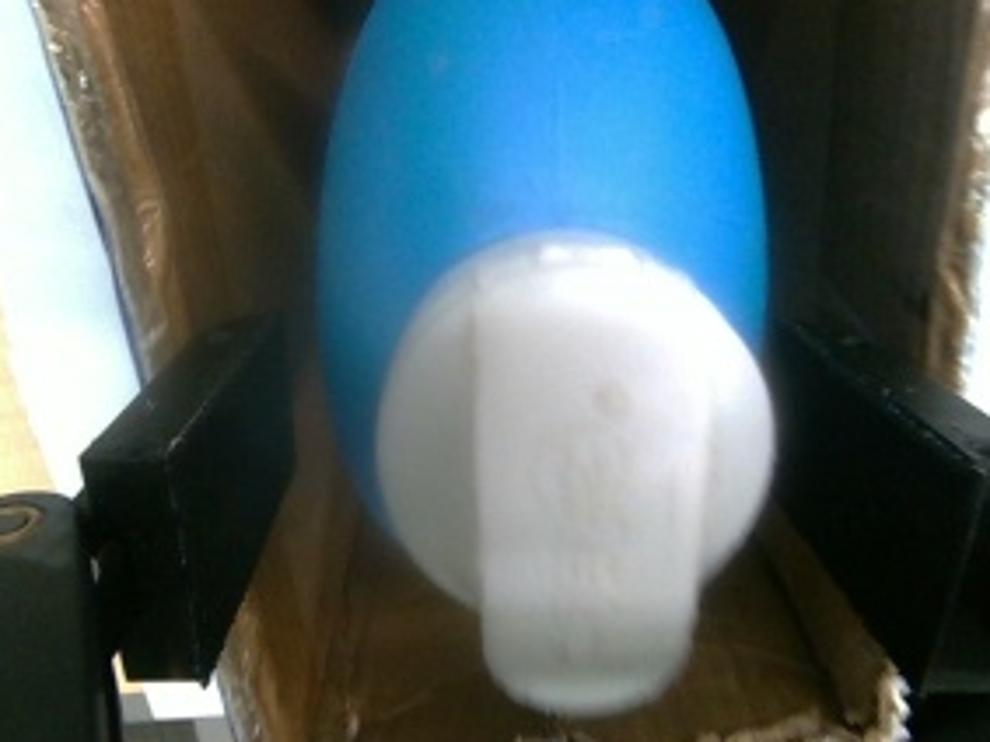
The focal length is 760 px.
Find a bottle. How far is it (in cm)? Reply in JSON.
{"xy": [484, 435], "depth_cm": 4.8}
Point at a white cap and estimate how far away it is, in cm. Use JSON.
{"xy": [578, 435], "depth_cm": 4.7}
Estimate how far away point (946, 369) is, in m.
0.078
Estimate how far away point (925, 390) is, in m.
0.075
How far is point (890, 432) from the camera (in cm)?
7.3
